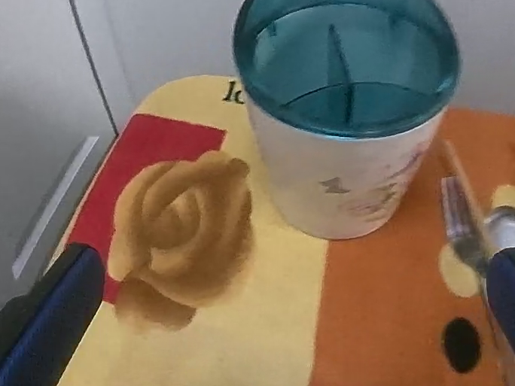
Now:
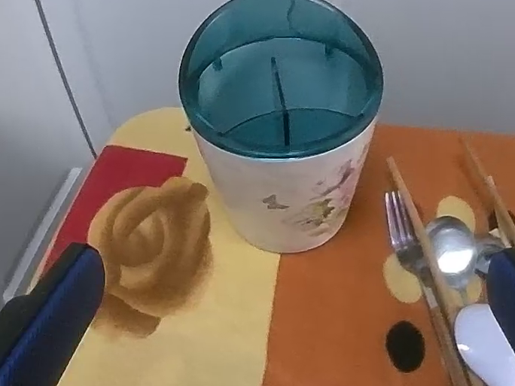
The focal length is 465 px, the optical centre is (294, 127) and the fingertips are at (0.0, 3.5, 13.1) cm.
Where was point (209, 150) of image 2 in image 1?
[265, 124]
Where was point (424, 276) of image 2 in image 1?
[481, 270]
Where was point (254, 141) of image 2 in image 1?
[319, 115]
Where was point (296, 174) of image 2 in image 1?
[364, 156]
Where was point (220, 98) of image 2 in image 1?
[273, 67]
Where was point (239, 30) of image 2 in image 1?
out of view
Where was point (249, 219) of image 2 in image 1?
[297, 201]
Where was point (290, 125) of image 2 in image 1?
[354, 100]
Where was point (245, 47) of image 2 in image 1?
[302, 12]
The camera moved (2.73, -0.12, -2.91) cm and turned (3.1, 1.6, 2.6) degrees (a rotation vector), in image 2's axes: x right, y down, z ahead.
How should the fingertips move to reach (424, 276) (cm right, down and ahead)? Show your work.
In image 1: (481, 270)
Lens distortion: too large to triangulate
Depth by eye ~ 29.9 cm
Right of the camera ~ 8.9 cm
Down from the camera ~ 10.3 cm
Offset = (right, down, depth) - fingertips = (8.9, 10.3, 29.9) - (0.0, 3.5, 13.1) = (8.9, 6.8, 16.8) cm
Between the fingers? no
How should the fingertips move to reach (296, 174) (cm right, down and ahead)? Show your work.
In image 1: (364, 156)
Lens distortion: small
Without the rotation = (364, 156) rotated by (-3.1, -1.6, -2.6) degrees = (353, 178)
Shift in x = 353 - 296 = 57 px
Pixels from centre = 353 - 294 = 59 px
Depth = (focal length * move right - pixels from centre * move ahead) / shift = (465 * 2.73 - 59 * (-2.91)) / 57 = (1269.45 - (-171.69)) / 57 = 1441.14 / 57 = 25.3 cm
Right of the camera = (x - centre x) * depth / focal length = (296 - 294) * 25.3 / 465 = 0.1 cm
Down from the camera = (y - centre y) * depth / focal length = (174 - 127) * 25.3 / 465 = 2.6 cm
Offset = (right, down, depth) - fingertips = (0.1, 2.6, 25.3) - (0.0, 3.5, 13.1) = (0.1, -0.9, 12.2) cm
Between the fingers? no
